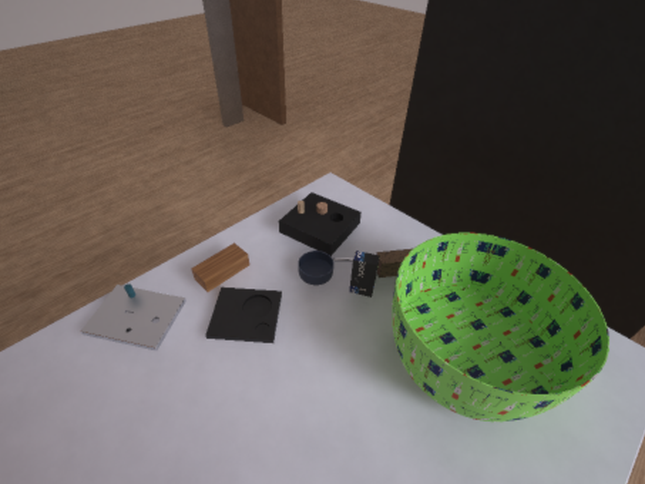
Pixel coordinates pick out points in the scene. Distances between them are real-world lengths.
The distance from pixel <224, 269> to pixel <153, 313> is 11.6 cm.
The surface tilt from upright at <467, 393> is 4 deg.
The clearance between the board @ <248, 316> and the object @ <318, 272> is 4.1 cm.
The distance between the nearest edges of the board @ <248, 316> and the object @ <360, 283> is 10.2 cm.
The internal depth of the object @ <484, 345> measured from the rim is 9.5 cm.
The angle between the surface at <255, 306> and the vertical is 89 deg.
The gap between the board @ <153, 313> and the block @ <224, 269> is 3.1 cm.
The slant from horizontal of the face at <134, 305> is 2 deg.
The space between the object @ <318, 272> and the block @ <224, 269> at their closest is 8.0 cm.
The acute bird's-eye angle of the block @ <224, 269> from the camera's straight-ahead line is 42 deg.
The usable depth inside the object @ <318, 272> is 1.6 cm.
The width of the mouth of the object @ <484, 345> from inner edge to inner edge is 22.4 cm.
